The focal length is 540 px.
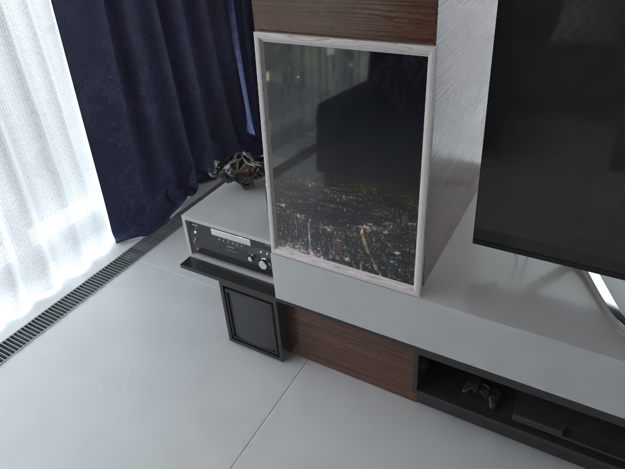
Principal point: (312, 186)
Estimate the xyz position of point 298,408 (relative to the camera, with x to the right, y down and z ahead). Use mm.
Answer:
(-48, 750, 1819)

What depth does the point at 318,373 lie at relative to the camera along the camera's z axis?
1.94 meters

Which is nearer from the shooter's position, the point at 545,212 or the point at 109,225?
the point at 545,212

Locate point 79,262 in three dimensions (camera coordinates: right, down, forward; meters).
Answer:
(-1.10, 0.36, 2.53)

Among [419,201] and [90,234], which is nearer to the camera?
[419,201]

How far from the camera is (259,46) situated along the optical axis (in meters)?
1.44

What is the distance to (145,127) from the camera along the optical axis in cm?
275

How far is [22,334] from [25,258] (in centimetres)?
32

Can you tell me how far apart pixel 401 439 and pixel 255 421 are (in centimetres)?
48

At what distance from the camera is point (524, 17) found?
1.24 m

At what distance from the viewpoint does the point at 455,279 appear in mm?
1578

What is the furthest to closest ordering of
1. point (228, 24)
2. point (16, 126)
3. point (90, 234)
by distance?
1. point (228, 24)
2. point (90, 234)
3. point (16, 126)

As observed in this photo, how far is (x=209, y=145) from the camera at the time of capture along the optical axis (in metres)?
3.15

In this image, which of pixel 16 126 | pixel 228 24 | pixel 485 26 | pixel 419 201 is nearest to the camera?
pixel 419 201

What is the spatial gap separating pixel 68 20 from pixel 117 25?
0.28 meters

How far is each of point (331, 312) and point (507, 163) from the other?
72 cm

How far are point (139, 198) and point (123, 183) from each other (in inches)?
5.2

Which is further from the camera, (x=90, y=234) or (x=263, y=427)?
(x=90, y=234)

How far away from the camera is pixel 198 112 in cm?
301

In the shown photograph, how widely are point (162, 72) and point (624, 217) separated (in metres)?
2.17

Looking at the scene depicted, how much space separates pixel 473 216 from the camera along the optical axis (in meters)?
1.86

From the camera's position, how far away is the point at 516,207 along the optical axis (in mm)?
1467

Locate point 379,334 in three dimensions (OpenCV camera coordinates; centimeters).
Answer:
(21, 46, 167)
